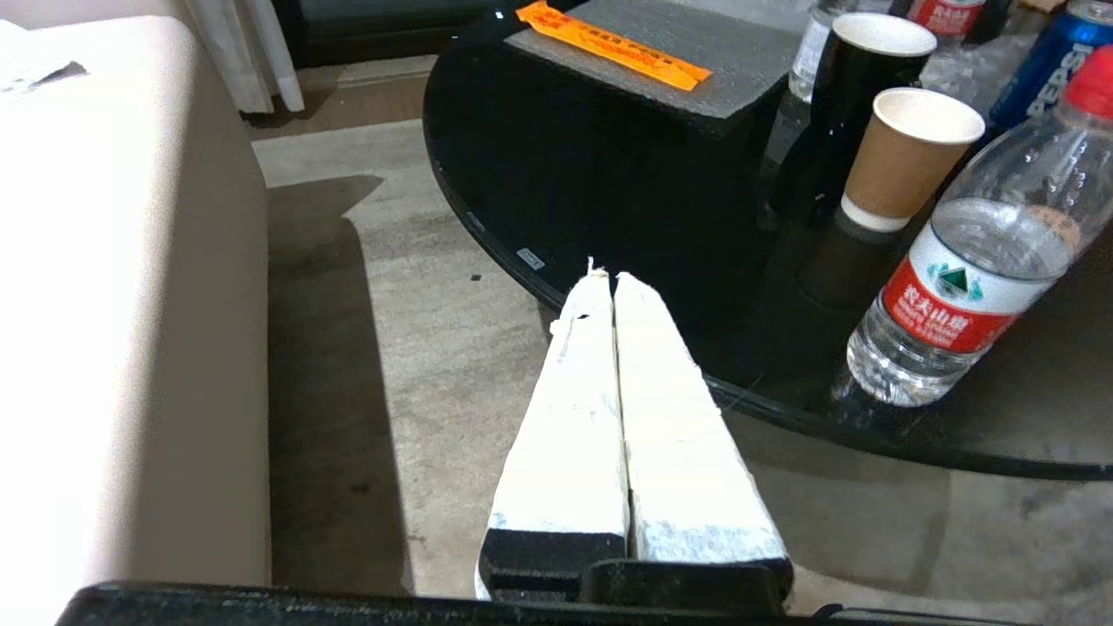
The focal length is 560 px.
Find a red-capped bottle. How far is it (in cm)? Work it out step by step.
Pixel: (1022, 214)
Endpoints: (953, 182), (1054, 281)
Size in pixels = sqrt((1054 - 953)**2 + (281 - 182)**2) = 141 px
Physical size ~ 6.6 cm
Distance = focal length * physical size / size in pixels = 560 * 6.6 / 141 = 26.2 cm
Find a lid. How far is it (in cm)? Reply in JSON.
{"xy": [1088, 96], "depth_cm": 22.4}
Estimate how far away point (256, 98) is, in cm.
127.4
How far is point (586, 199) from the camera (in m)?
0.491
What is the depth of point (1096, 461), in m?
0.338
